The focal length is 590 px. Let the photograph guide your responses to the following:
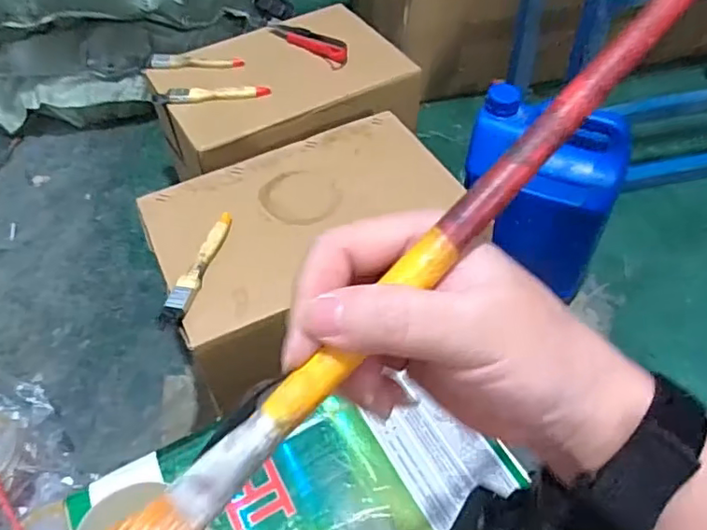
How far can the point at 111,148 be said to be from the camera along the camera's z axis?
113.2 centimetres

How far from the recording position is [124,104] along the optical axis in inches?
46.40

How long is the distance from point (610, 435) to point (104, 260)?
92.8cm

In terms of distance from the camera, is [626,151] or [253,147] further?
[253,147]

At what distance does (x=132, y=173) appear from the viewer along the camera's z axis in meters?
1.09

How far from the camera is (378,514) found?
466 millimetres

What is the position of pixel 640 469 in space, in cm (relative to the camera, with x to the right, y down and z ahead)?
(9.5, 6.8, 19.7)

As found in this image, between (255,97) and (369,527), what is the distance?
1.913 feet

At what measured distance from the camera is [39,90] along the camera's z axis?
1.08m

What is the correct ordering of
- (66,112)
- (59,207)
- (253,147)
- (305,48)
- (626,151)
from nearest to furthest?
1. (626,151)
2. (253,147)
3. (305,48)
4. (59,207)
5. (66,112)

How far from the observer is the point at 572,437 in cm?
20.5

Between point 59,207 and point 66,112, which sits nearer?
point 59,207

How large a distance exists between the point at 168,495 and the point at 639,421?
0.16 m

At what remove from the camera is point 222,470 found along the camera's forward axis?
196 millimetres

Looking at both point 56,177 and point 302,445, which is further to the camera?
point 56,177

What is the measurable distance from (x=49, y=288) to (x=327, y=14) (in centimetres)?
63.5

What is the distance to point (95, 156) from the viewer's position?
111.9cm

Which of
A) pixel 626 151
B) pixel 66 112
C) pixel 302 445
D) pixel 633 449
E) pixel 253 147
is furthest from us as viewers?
pixel 66 112

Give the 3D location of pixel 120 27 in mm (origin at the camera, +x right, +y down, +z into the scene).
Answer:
(-437, -446, 1082)

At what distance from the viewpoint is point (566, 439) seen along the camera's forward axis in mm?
205

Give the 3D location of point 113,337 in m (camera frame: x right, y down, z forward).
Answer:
(-0.373, 0.112, 0.897)

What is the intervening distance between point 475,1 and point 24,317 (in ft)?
3.02

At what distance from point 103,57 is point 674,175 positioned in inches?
41.26
